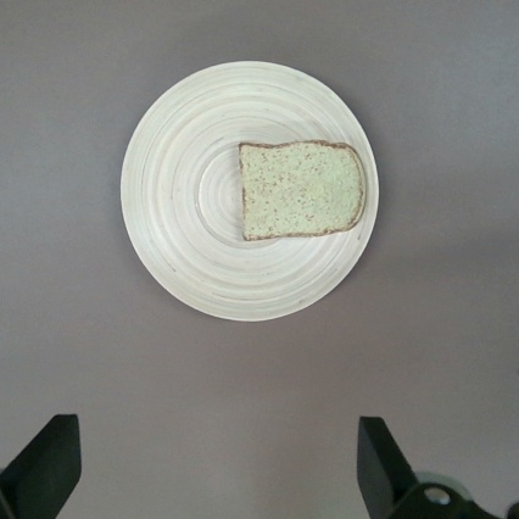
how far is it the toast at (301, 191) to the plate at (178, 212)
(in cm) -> around 15.5 cm
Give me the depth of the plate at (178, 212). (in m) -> around 0.587 m
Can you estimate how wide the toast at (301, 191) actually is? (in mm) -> around 141 mm
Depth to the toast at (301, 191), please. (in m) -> around 0.548 m
